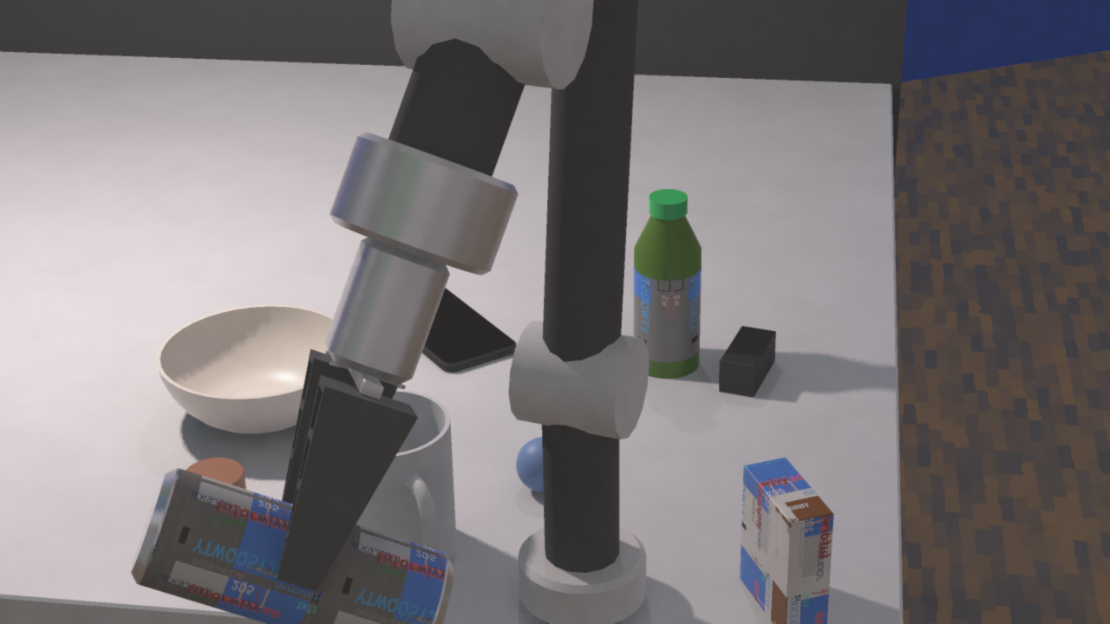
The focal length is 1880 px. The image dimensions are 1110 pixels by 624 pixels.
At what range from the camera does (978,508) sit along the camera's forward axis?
272.4 cm

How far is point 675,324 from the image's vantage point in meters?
1.47

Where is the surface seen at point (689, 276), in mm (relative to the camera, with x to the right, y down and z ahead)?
(105, -28, 1455)

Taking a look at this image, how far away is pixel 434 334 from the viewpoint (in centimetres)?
154.7

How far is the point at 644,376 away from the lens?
117.3 cm

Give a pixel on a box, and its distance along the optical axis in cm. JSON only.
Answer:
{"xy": [786, 543], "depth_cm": 116.3}

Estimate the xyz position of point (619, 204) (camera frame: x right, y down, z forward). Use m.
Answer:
(0.038, -0.063, 1.108)

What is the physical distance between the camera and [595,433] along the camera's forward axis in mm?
1151

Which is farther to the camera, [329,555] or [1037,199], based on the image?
[1037,199]

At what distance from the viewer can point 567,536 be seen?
1190mm

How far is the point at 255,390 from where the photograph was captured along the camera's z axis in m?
1.48

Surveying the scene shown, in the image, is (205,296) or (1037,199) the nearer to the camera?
(205,296)

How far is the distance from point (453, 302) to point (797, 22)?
64.6 centimetres

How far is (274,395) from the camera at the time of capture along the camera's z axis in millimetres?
1370

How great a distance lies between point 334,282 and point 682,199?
36.6 cm

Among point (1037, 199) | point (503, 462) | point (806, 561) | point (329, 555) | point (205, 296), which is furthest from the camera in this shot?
point (1037, 199)

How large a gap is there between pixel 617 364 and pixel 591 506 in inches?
4.19

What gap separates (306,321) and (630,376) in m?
0.43
